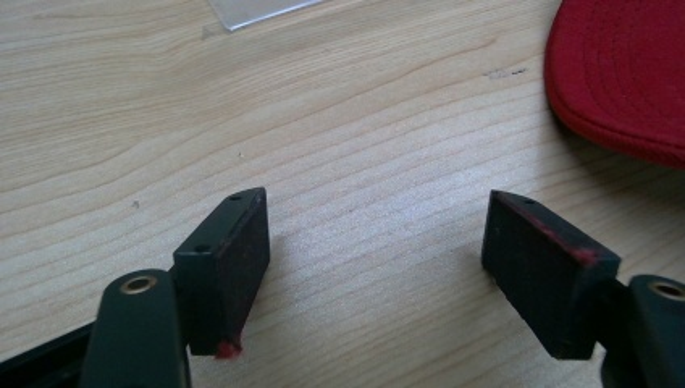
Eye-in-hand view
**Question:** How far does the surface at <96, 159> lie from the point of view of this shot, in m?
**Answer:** about 0.124 m

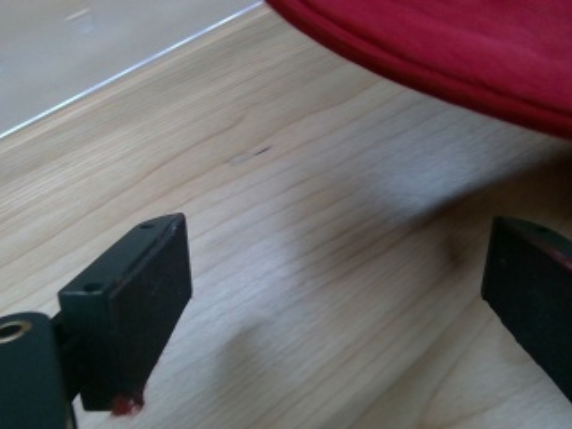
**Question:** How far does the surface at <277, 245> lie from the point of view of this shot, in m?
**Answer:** about 0.133 m

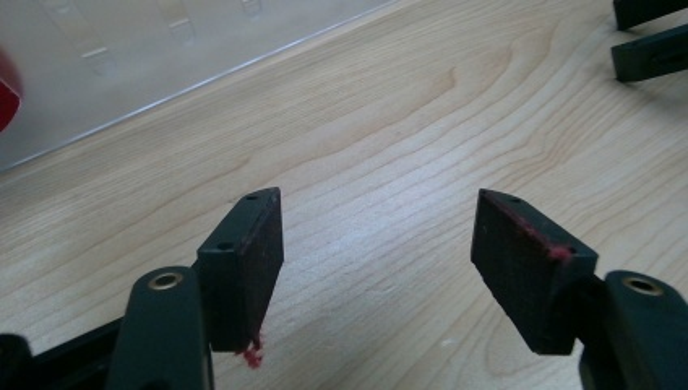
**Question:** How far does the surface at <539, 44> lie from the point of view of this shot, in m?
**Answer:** about 0.231 m

